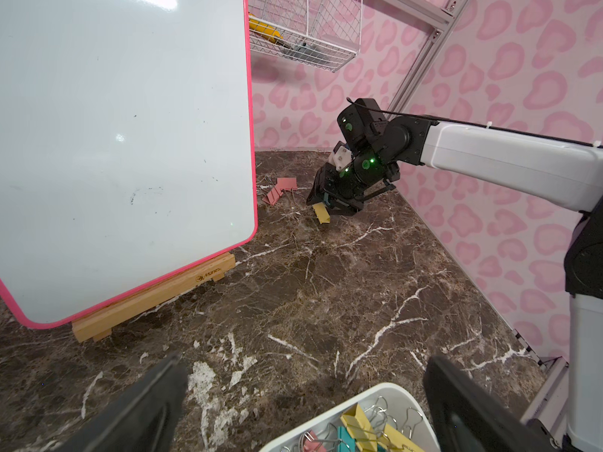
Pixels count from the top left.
right shift needed to reach the yellow clip seen at (322, 213)?
(a) Yes
(b) No
a
What depth does the camera see the yellow clip seen at (322, 213) at?
(a) 21 in
(b) 36 in
a
